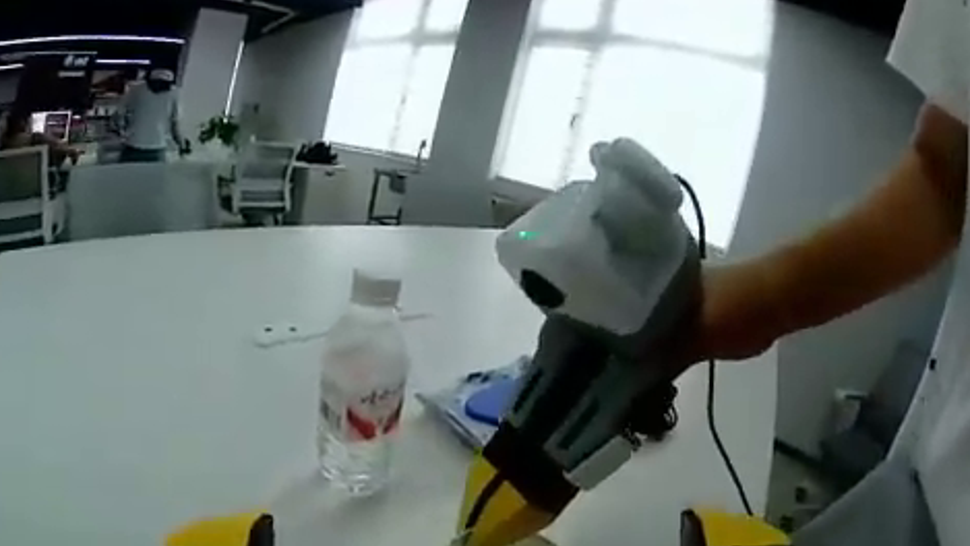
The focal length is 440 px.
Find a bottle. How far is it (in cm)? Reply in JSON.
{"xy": [367, 362], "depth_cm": 27.1}
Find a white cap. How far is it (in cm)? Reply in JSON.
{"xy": [371, 288], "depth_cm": 26.2}
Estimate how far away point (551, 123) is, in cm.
270.9
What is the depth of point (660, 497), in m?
0.384
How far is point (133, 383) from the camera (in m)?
0.338
